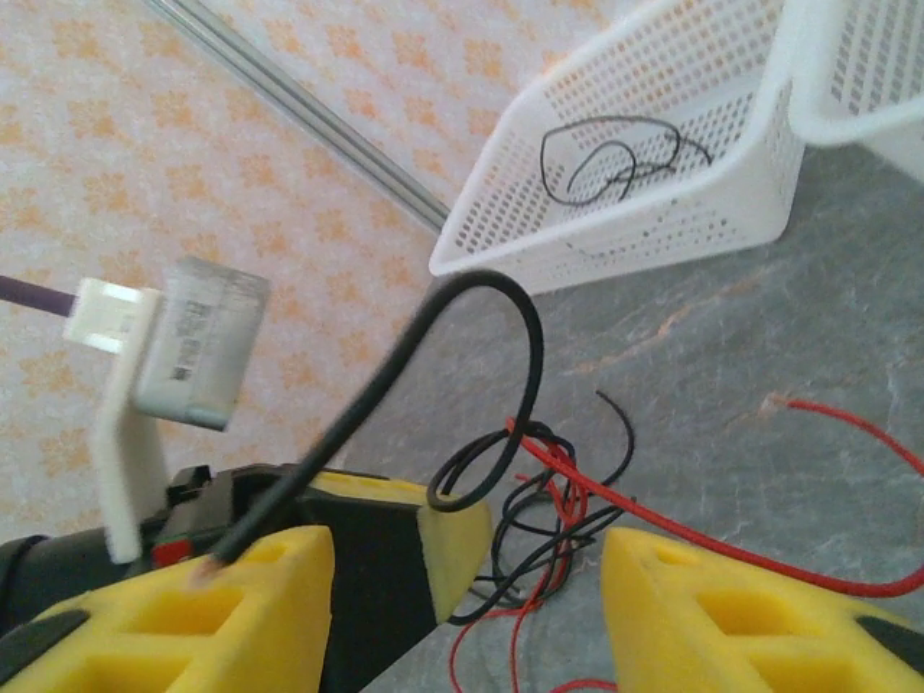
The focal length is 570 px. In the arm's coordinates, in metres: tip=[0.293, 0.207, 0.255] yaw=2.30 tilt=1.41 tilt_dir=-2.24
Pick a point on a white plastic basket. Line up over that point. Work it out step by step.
White plastic basket: at (858, 85)
Where the gripper would land: (470, 554)
Offset right in the picture ≈ 0.145 m
Offset up in the picture ≈ 0.272 m
Picture right, in the arm's axes = (cos(yaw), sin(yaw)) = (cos(2.30), sin(2.30)) = (-0.666, 0.746)
Picture up, in the arm's axes = (-sin(yaw), cos(yaw)) = (-0.746, -0.666)
Move = offset right × picture right + offset up × picture up = 0.145 × (-0.666, 0.746) + 0.272 × (-0.746, -0.666) = (-0.299, -0.073) m
New position = tip + move = (0.293, 0.207) + (-0.299, -0.073) = (-0.006, 0.134) m
Length of the move = √((-0.299)² + (-0.073)²) = 0.308 m
Lined up before the move (within 0.02 m)? 0.308 ≥ 0.02, so no
